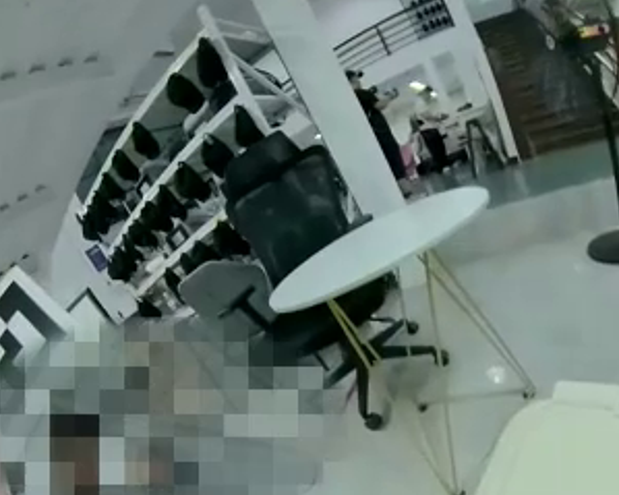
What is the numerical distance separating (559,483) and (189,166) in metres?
2.138

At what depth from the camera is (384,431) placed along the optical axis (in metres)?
0.969

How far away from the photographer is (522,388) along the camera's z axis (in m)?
0.755

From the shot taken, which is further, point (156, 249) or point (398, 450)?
point (156, 249)

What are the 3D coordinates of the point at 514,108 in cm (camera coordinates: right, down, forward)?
(211.3, -175.6, 315.0)

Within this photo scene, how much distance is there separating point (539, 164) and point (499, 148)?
2.305 feet

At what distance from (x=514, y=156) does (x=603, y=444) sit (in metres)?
3.580

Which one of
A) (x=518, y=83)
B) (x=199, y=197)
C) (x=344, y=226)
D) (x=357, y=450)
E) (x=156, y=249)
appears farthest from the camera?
(x=518, y=83)

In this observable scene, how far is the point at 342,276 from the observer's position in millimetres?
503

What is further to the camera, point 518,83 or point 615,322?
point 518,83

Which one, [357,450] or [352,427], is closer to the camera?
[357,450]

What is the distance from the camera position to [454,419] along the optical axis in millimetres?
817

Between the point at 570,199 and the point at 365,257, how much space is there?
5.656 ft

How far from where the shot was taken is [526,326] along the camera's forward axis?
1018 mm

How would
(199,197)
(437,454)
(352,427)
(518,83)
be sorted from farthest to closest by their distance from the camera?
(518,83) → (199,197) → (352,427) → (437,454)

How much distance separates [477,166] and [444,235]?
3.444 metres

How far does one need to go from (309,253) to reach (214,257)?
0.964m

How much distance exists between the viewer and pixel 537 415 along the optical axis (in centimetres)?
30.0

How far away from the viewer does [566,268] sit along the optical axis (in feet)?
4.021

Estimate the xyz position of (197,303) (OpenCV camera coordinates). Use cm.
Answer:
(-53.7, 24.0, 156.2)

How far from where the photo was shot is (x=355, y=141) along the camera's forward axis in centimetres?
201.0

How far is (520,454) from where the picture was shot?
0.263m

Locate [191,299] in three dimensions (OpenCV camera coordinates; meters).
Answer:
(-0.564, 0.218, 1.558)
